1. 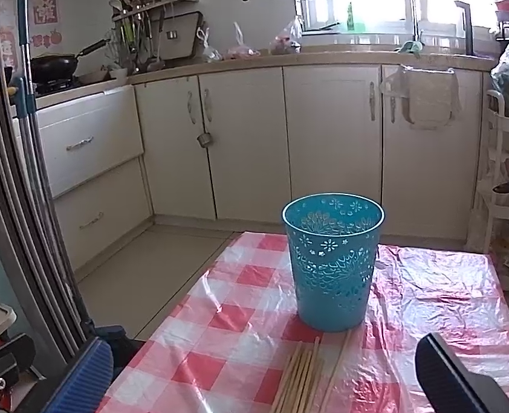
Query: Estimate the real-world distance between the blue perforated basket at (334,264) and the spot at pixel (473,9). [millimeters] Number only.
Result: 1740
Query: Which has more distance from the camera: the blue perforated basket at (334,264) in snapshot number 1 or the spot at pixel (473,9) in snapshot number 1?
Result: spot at pixel (473,9) in snapshot number 1
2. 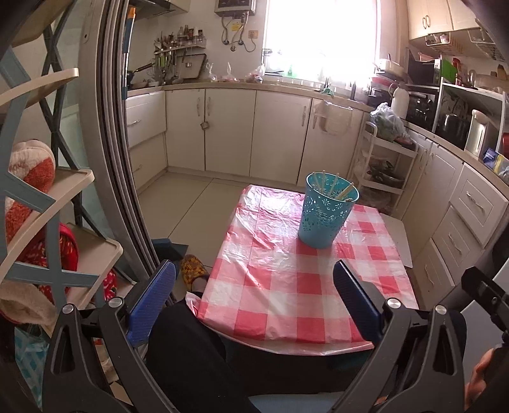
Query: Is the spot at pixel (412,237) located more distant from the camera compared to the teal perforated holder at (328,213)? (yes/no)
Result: Yes
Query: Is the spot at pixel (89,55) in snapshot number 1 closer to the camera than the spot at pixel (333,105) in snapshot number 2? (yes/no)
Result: No
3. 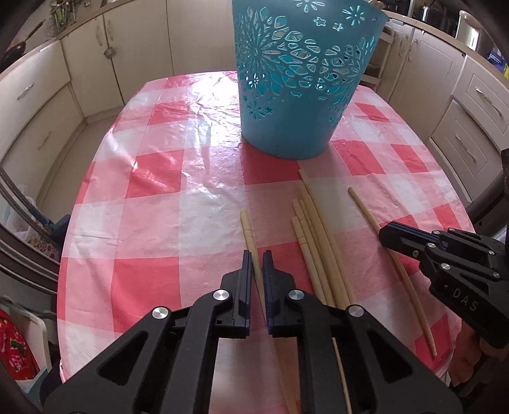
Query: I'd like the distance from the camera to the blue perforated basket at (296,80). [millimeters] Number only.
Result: 113
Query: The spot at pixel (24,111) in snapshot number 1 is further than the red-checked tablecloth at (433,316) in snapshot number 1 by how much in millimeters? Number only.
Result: 139
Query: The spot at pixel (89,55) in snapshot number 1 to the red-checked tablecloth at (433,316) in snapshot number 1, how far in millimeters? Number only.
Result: 2214
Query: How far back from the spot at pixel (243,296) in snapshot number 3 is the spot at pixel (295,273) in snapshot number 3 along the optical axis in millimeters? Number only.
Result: 45
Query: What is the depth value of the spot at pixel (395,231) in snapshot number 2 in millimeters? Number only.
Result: 805
